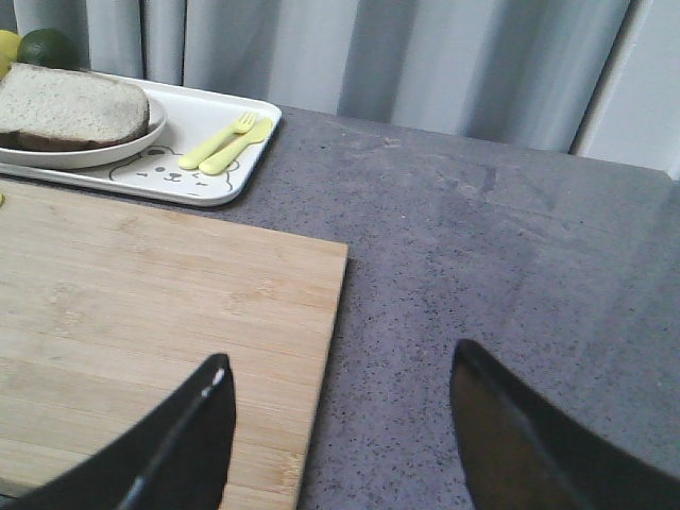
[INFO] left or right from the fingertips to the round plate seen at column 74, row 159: left
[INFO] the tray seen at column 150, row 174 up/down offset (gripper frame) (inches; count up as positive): -1.8
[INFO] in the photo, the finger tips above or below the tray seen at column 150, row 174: below
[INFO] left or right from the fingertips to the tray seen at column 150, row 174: left
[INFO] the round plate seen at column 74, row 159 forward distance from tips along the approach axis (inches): 14.4
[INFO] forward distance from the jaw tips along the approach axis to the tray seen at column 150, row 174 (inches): 15.6
